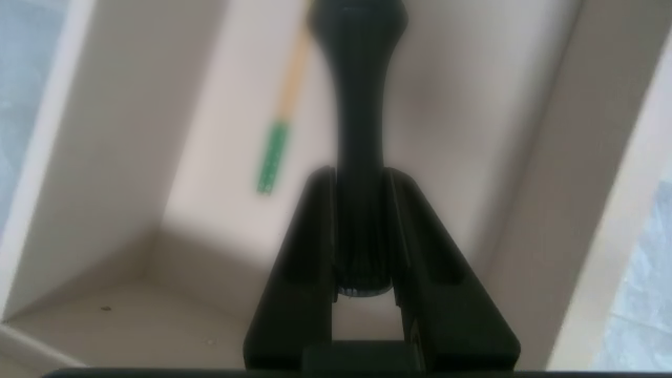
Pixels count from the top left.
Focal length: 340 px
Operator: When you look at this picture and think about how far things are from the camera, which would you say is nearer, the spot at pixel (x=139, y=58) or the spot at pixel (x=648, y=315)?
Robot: Pretty sure it's the spot at pixel (x=139, y=58).
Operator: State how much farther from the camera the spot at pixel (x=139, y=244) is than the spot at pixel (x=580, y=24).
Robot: By about 0.050 metres.
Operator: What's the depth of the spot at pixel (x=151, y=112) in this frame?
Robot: Roughly 0.308 metres.
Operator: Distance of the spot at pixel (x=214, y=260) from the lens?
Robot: Around 0.365 metres.
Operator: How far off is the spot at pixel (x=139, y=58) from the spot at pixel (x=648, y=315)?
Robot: Straight line: 0.918 metres.
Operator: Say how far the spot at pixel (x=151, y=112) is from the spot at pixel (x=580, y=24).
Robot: It comes to 0.385 metres.
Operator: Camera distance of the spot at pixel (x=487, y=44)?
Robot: I'd say 0.321 metres.
